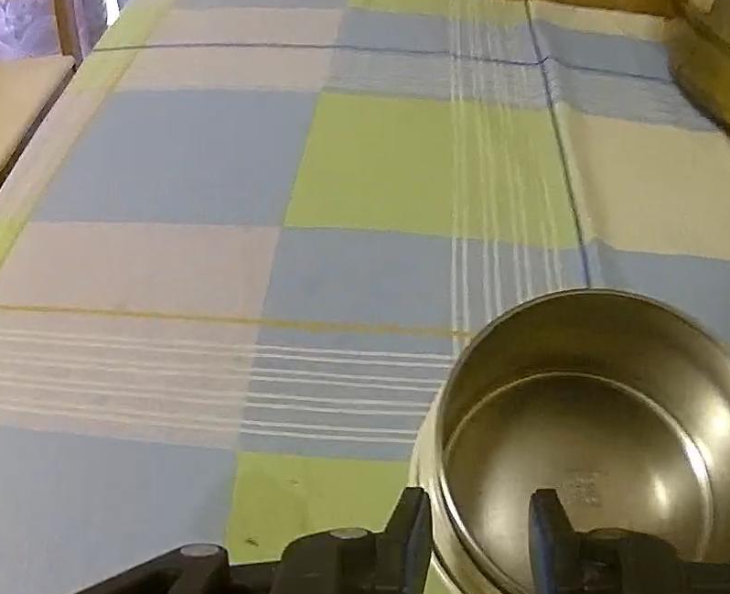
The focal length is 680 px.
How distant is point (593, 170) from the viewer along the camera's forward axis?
0.44 m

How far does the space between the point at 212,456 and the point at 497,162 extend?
269 mm

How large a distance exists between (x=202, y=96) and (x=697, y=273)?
1.234 ft

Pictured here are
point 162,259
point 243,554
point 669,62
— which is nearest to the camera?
point 243,554

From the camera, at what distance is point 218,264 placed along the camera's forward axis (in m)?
0.39

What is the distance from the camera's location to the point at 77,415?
12.58 inches

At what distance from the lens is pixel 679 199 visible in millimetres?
425

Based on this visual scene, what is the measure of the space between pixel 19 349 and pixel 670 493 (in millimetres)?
329

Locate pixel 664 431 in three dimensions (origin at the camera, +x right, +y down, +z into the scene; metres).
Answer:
(0.098, 0.044, 0.207)

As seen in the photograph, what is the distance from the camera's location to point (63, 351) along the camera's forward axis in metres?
0.34

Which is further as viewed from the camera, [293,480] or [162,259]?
[162,259]

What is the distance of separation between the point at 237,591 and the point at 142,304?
11.61 inches

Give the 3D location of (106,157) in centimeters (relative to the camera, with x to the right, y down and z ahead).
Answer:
(-18.5, -9.8, 45.4)

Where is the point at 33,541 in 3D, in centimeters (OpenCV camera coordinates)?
(-15.7, 10.7, 27.4)

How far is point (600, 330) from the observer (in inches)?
8.33

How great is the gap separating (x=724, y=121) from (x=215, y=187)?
1.261 feet

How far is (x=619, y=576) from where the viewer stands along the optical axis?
0.09 meters

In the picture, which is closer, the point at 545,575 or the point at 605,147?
the point at 545,575

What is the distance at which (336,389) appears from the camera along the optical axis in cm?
33.1

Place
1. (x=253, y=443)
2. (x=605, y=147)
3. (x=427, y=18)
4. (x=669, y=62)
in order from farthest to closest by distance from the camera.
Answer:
(x=427, y=18) > (x=669, y=62) > (x=605, y=147) > (x=253, y=443)

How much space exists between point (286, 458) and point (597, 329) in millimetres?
159

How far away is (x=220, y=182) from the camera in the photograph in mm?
434
